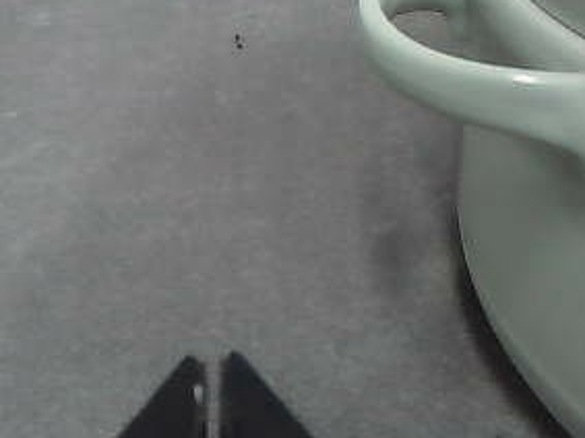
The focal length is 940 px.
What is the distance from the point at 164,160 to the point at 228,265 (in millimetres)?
78

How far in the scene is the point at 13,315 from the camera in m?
0.319

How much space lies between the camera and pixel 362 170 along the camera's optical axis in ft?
1.220

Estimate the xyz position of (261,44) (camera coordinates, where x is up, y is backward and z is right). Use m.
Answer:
(0.088, -0.468, -0.015)

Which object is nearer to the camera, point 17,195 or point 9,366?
point 9,366

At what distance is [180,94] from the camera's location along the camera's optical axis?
43.4cm

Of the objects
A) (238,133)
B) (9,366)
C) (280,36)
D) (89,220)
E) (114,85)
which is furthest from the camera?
(280,36)

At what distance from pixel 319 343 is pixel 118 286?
0.076 metres

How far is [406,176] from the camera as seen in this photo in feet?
1.204

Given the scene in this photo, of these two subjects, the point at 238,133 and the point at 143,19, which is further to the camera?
the point at 143,19

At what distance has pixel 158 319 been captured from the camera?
0.312 metres

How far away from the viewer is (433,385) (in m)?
0.283

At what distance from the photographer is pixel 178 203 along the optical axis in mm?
364

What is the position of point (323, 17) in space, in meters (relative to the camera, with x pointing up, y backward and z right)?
(0.105, -0.486, 0.016)

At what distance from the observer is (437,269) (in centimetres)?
32.3

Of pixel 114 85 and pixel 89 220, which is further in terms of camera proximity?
pixel 114 85

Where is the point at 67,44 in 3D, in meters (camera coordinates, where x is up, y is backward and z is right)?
(0.093, -0.487, -0.120)

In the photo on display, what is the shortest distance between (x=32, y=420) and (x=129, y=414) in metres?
0.029

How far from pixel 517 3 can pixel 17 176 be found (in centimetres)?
25.1

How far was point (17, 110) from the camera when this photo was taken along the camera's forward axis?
433 millimetres

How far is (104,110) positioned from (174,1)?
12.1cm

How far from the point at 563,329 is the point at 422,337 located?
81 mm

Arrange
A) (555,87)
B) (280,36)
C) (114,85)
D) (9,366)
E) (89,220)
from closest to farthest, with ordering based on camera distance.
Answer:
1. (555,87)
2. (9,366)
3. (89,220)
4. (114,85)
5. (280,36)
